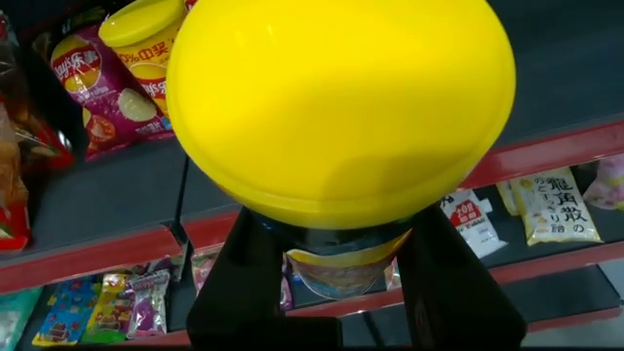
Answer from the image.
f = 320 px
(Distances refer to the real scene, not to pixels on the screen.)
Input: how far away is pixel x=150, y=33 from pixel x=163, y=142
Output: 29.3 cm
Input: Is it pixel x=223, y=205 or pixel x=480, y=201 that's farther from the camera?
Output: pixel x=480, y=201
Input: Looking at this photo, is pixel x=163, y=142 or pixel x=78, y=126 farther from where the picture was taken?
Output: pixel x=78, y=126
